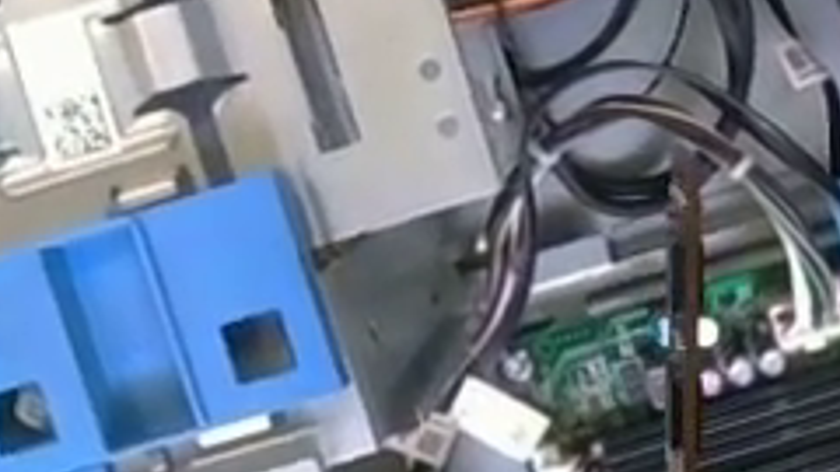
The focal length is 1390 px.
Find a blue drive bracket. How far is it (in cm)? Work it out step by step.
Position in the image: (29, 368)
Edge pixels: (53, 240), (118, 454)
Apparent span = sqrt((118 - 53)^2 + (454 - 240)^2) = 224 px
Actual span ≈ 3.8 cm
Distance = focal length * actual span / apparent span = 1390 * 3.8 / 224 = 23.6 cm
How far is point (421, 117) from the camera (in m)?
0.234
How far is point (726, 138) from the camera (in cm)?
34.5
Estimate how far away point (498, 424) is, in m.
0.356
